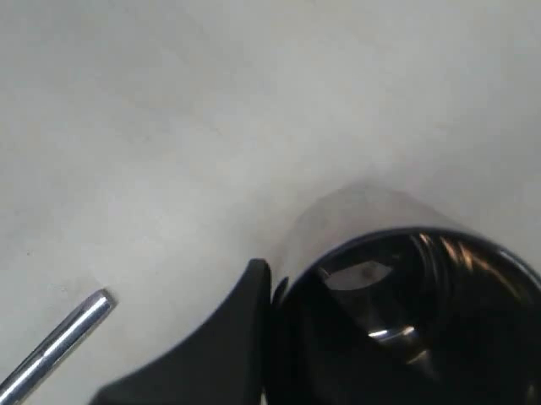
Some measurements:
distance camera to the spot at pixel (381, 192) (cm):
16.8
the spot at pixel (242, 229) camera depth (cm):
17.3
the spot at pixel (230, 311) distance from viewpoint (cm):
8.5
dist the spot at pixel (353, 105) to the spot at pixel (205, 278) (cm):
9.4
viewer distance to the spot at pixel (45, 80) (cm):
17.7
